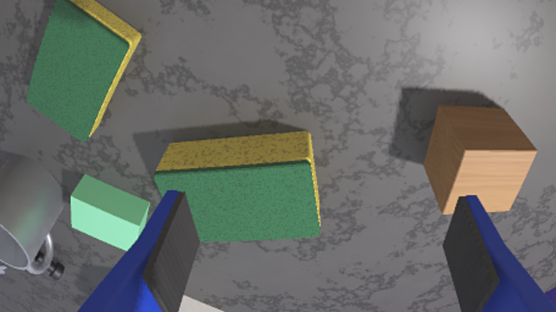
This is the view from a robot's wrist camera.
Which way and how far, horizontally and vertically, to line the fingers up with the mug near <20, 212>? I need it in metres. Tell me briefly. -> Translate 0.270 m to the left and 0.104 m down.
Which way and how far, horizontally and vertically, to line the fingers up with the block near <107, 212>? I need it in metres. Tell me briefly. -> Translate 0.188 m to the left and 0.121 m down.
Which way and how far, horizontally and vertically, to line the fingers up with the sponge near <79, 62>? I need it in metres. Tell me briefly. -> Translate 0.163 m to the left and 0.014 m up.
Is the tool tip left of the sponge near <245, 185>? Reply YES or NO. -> NO
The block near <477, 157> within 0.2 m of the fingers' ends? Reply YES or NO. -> YES
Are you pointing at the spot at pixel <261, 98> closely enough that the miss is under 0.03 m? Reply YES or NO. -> NO
